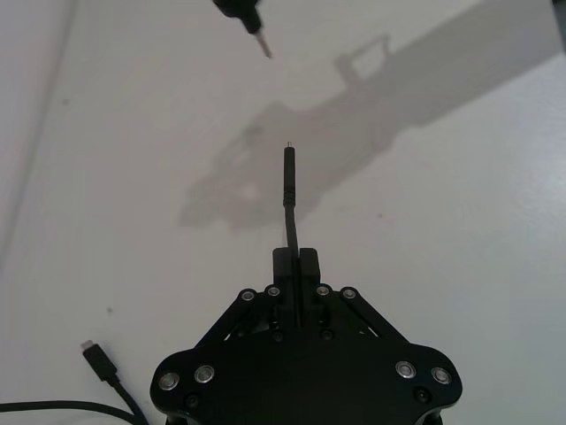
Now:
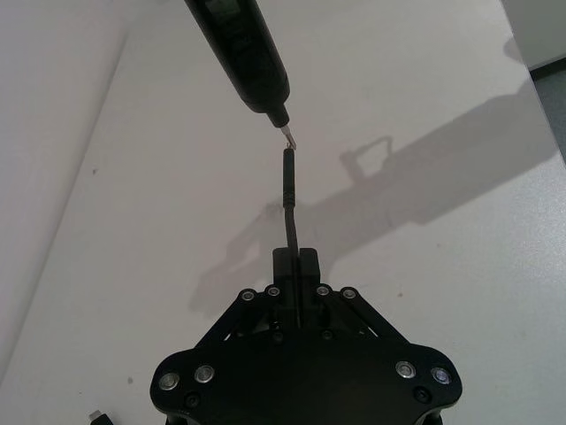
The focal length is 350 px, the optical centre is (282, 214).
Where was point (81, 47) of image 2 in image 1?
out of view
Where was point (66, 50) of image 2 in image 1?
out of view
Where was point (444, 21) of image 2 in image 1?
out of view
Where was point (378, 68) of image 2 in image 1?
out of view
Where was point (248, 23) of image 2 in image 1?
moved
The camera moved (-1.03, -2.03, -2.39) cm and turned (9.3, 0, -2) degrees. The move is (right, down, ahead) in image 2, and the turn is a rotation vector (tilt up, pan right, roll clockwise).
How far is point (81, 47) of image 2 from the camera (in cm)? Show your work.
Same point in image 1: out of view, so can't triangulate
Estimated depth ≈ 59.8 cm
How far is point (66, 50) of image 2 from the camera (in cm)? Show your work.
Same point in image 1: out of view, so can't triangulate
Estimated depth ≈ 56.9 cm
